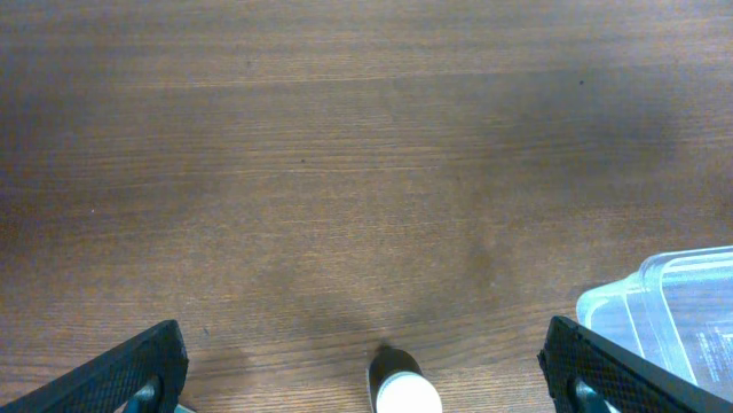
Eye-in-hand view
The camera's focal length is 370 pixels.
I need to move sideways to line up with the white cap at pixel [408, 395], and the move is 2cm to the right.
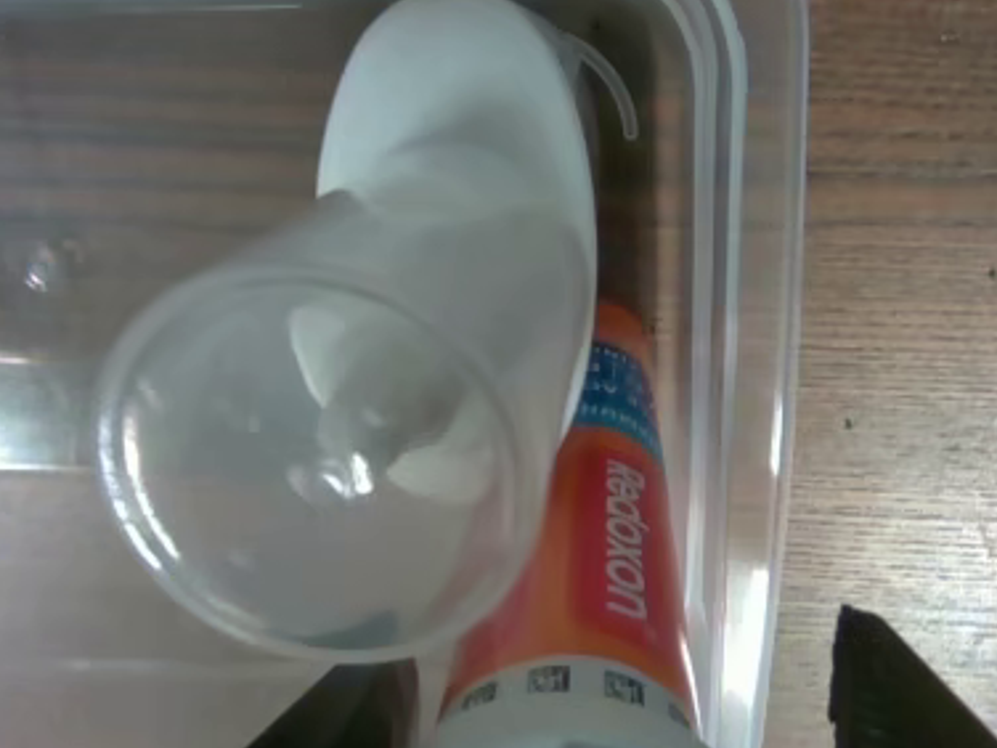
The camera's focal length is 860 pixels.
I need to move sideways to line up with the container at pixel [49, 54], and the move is 12cm to the left.
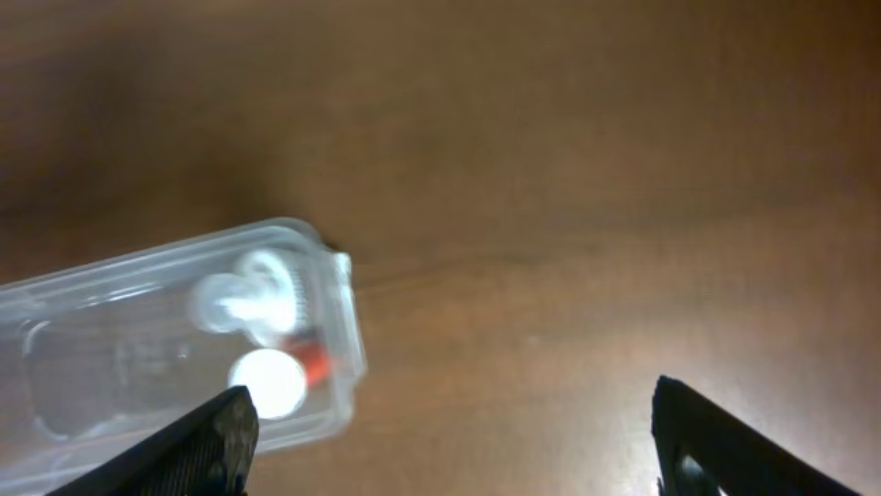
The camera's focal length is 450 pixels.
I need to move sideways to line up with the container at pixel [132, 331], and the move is 26cm to the left.
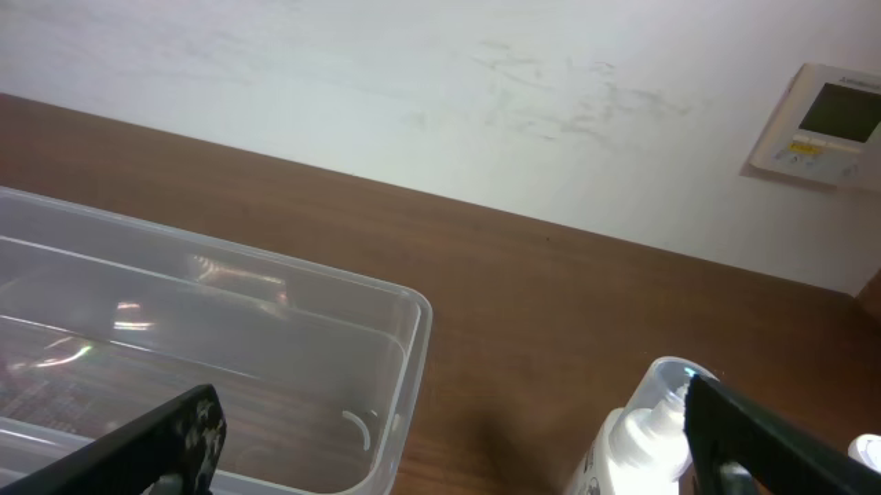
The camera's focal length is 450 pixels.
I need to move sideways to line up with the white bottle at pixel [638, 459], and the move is 8cm to the right.
